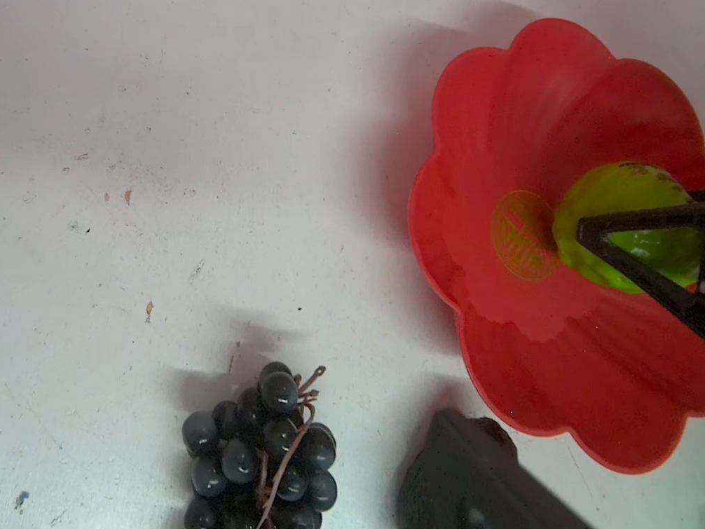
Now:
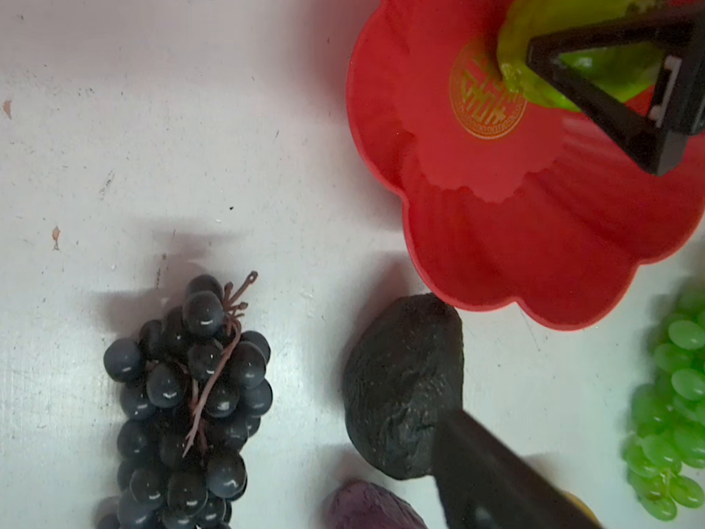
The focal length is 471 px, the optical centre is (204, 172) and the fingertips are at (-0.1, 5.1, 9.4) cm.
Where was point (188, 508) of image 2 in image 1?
out of view
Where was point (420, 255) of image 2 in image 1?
[476, 372]
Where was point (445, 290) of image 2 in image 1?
[499, 410]
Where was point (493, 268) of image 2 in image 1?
[543, 399]
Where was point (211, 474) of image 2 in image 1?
out of view
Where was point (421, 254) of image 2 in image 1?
[477, 372]
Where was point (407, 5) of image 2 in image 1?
[452, 158]
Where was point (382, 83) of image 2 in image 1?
[434, 219]
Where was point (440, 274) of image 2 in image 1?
[494, 396]
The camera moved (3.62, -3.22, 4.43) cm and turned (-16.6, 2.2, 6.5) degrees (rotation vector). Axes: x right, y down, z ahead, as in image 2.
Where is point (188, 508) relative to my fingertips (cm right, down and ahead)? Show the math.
Same point in image 1: out of view, so can't triangulate
Depth by eye ≈ 19.8 cm
Right of the camera ≈ -0.7 cm
Down from the camera ≈ 13.3 cm
Offset = (right, down, depth) − fingertips = (-0.7, 13.3, 19.8) − (-0.1, 5.1, 9.4) = (-0.6, 8.2, 10.4) cm
Would closing now pinch that exact spot? no
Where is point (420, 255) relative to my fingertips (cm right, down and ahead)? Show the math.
Same point in image 1: (476, 372)
Lens distortion: small, but non-square pixels can throw off triangulation
Depth by eye ≈ 23.3 cm
Right of the camera ≈ 10.7 cm
Down from the camera ≈ 3.9 cm
Offset = (right, down, depth) − fingertips = (10.7, 3.9, 23.3) − (-0.1, 5.1, 9.4) = (10.8, -1.2, 13.9) cm
Would closing now pinch that exact spot? no
